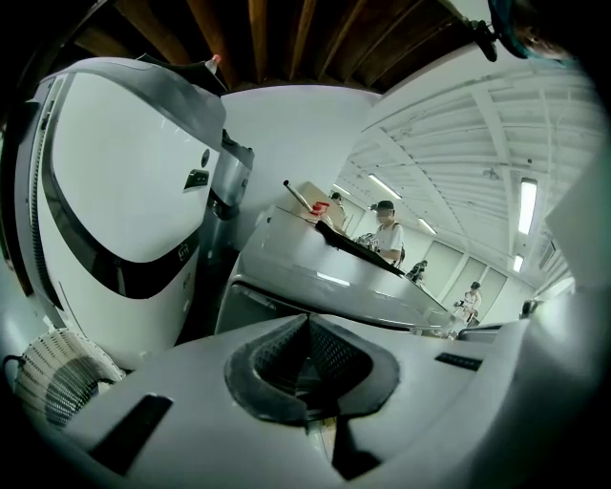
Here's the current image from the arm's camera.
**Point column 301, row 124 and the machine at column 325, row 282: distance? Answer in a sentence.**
A string stretched from point column 301, row 124 to the machine at column 325, row 282 would measure 159.6 centimetres.

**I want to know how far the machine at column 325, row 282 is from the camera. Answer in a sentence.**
Judging by eye, the machine at column 325, row 282 is 15.1 centimetres from the camera.

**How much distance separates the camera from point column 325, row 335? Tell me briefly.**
The depth at point column 325, row 335 is 7.7 centimetres.

